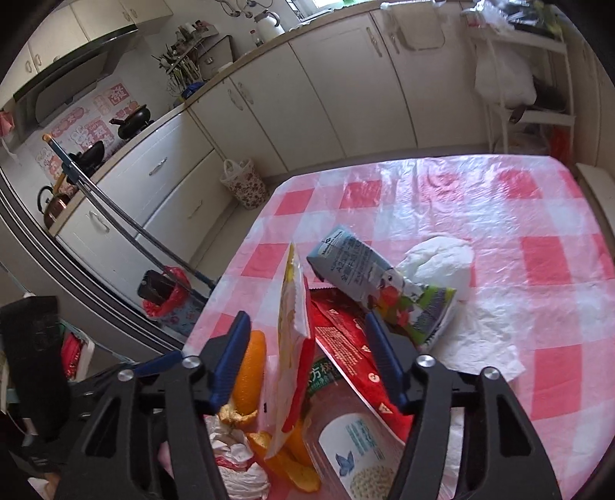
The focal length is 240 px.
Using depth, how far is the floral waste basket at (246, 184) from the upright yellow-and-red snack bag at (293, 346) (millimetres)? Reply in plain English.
The floral waste basket at (246, 184) and the upright yellow-and-red snack bag at (293, 346) sit about 1311 millimetres from each other.

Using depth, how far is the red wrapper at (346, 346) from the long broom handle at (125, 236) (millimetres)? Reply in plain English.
The red wrapper at (346, 346) and the long broom handle at (125, 236) sit about 724 millimetres from each other.

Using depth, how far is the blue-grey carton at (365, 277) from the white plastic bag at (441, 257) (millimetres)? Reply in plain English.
The blue-grey carton at (365, 277) and the white plastic bag at (441, 257) sit about 65 millimetres from each other.

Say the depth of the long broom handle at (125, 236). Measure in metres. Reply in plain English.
From the viewpoint of this photo, the long broom handle at (125, 236) is 0.563 metres away.

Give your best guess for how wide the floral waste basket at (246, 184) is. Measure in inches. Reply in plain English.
The breadth of the floral waste basket at (246, 184) is about 7.7 inches.

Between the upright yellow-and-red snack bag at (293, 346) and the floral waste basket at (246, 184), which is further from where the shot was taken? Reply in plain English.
Of the pair the floral waste basket at (246, 184) and the upright yellow-and-red snack bag at (293, 346), the one farther out is the floral waste basket.

